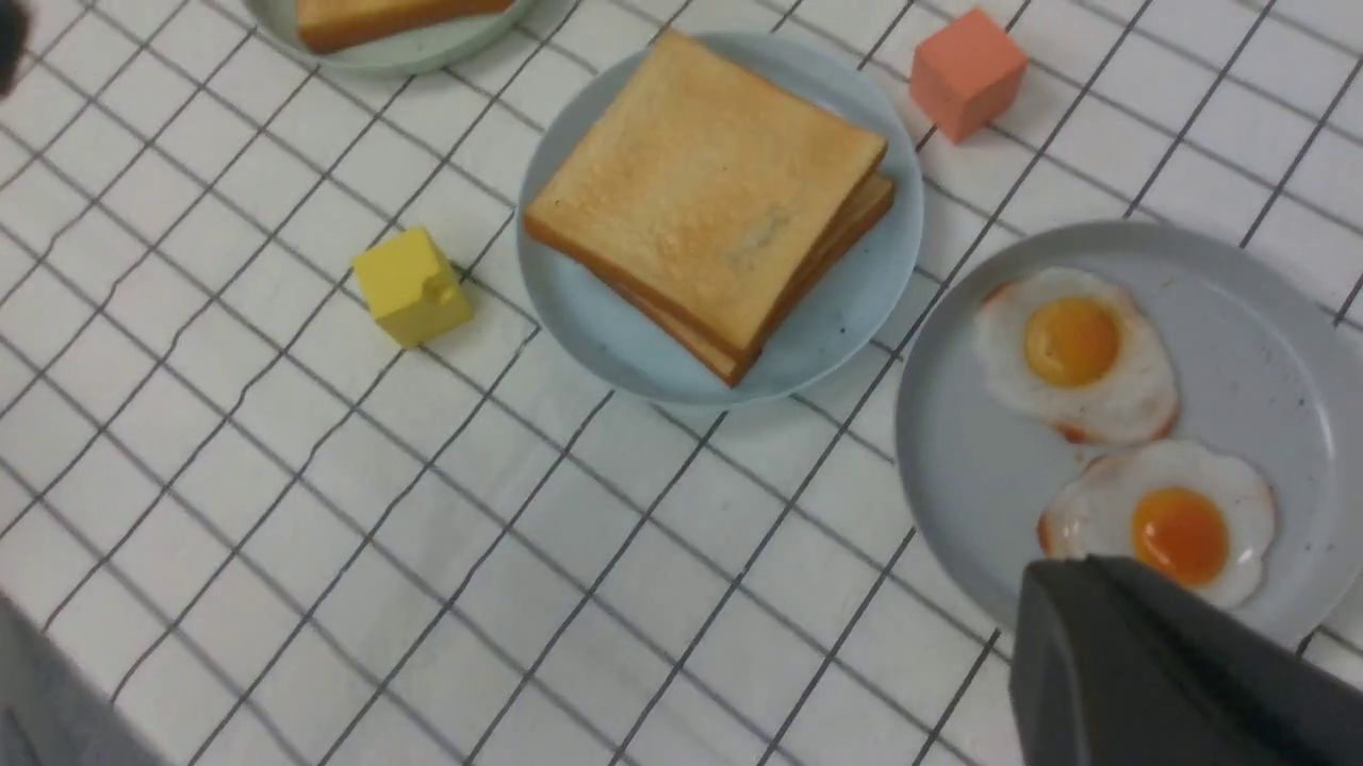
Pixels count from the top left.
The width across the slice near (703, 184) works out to 4.4 inches.
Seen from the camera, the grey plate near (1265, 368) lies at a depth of 15.9 inches.
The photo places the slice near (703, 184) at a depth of 16.3 inches.
